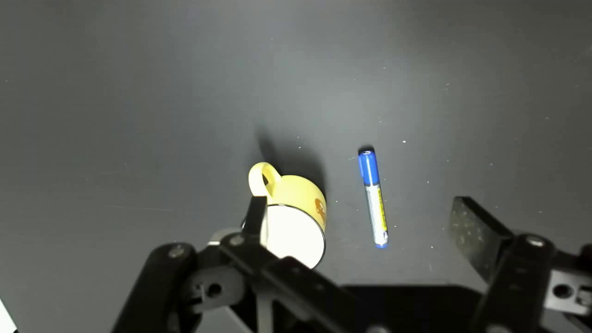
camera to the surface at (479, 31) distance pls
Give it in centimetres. 33.2 cm
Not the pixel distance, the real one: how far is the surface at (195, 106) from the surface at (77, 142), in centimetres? 18.0 cm
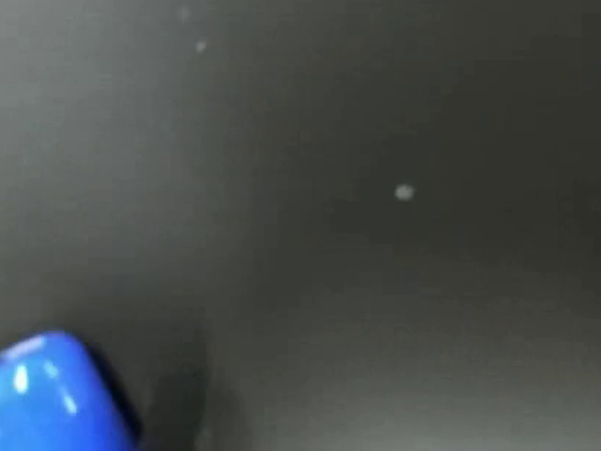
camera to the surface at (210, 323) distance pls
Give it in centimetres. 16.2 cm
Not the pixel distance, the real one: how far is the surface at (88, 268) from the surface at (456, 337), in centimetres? 5.6 cm
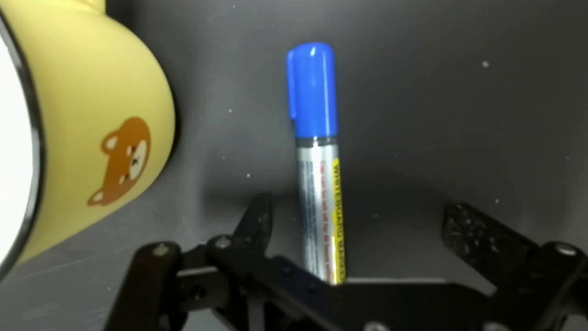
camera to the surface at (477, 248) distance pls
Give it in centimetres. 13.5 cm
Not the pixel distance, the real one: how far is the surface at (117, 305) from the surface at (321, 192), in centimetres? 8.3 cm
